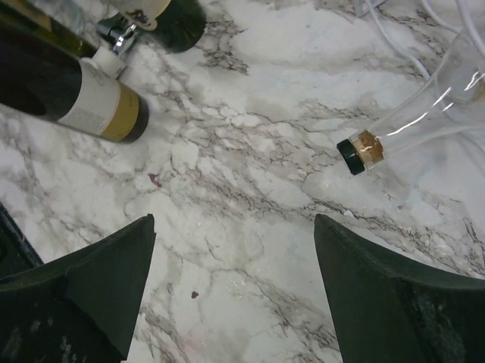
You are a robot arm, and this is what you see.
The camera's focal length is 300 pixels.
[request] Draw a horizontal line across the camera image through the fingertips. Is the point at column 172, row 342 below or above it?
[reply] below
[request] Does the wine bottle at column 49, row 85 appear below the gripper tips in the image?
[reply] no
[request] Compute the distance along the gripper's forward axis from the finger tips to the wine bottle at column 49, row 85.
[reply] about 16.2 centimeters
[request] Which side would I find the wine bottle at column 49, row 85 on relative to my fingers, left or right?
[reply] left
